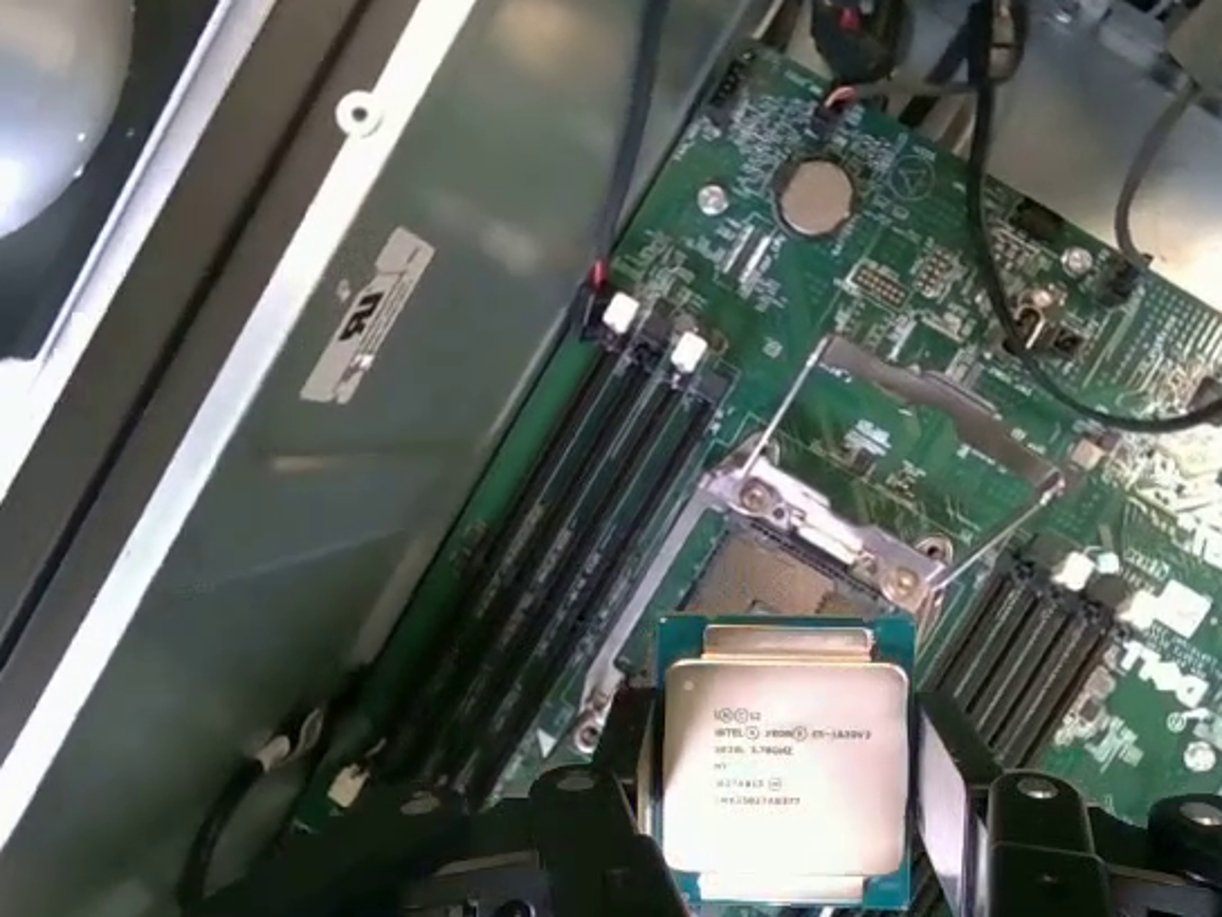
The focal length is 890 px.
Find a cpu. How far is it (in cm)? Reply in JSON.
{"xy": [787, 760], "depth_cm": 13.7}
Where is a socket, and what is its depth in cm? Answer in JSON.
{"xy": [776, 587], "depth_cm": 24.5}
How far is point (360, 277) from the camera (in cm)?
13.2
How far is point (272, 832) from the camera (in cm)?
25.6
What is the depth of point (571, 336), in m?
0.249
